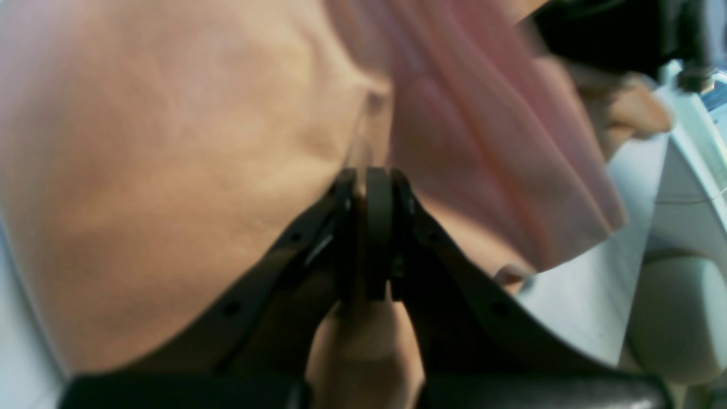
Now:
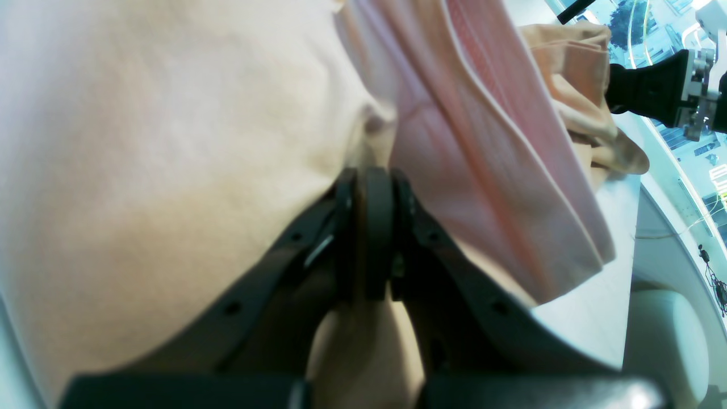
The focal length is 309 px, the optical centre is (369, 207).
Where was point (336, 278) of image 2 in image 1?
on the gripper
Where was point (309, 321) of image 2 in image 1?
on the gripper
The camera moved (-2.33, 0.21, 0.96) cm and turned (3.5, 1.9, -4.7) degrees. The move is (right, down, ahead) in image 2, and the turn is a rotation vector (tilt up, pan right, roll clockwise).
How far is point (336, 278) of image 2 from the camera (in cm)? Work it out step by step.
Same point in image 1: it moves with the camera, so can't triangulate
Depth ≈ 9.6 cm
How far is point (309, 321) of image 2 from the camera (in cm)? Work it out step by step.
Same point in image 1: it moves with the camera, so can't triangulate
Depth ≈ 8.9 cm
